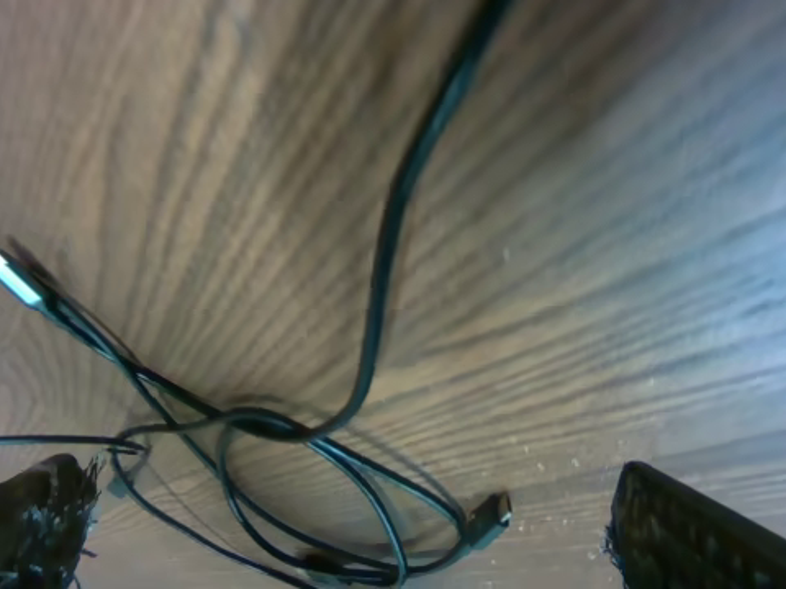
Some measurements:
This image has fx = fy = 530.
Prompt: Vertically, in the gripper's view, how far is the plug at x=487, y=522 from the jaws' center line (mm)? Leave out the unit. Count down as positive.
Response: 102

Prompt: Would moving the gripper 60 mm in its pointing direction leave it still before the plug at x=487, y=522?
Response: Yes.

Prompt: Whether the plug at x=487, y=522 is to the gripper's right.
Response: Yes.

